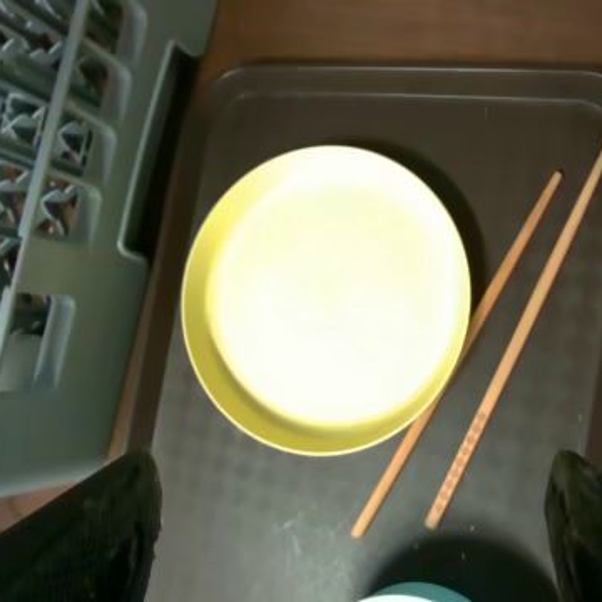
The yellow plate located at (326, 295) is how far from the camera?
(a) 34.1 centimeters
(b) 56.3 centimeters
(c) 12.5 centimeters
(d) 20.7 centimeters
(a) 34.1 centimeters
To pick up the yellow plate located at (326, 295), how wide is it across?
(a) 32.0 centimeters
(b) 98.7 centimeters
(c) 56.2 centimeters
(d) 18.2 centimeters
(d) 18.2 centimeters
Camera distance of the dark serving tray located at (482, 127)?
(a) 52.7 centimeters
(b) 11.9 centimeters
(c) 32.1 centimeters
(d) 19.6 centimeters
(c) 32.1 centimeters
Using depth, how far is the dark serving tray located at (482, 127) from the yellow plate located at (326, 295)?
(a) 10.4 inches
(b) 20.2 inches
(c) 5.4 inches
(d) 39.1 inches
(c) 5.4 inches
